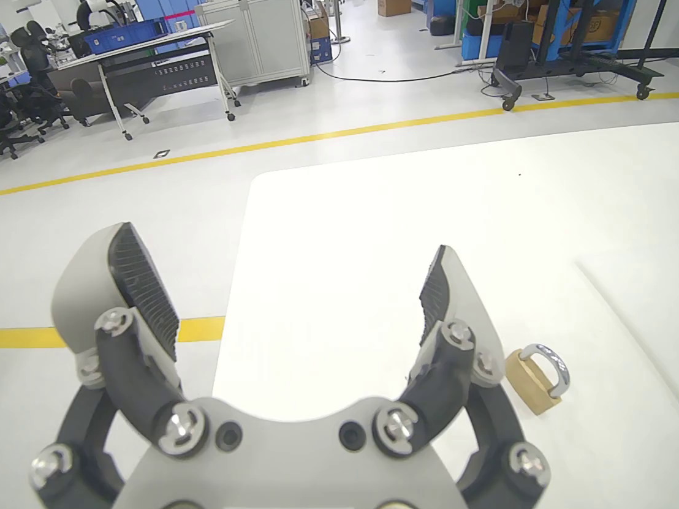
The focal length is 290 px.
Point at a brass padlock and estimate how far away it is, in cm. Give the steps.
Pixel: (532, 380)
Endpoints: (518, 349), (559, 402)
Size in pixels = √((559 − 518)² + (402 − 349)²) = 67 px
Real size ≈ 4.6 cm
Depth = focal length × real size ÷ size in pixels = 290 × 4.6 ÷ 67 = 19.9 cm
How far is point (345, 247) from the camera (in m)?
0.373
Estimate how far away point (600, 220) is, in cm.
33.4
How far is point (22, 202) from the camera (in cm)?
222.0
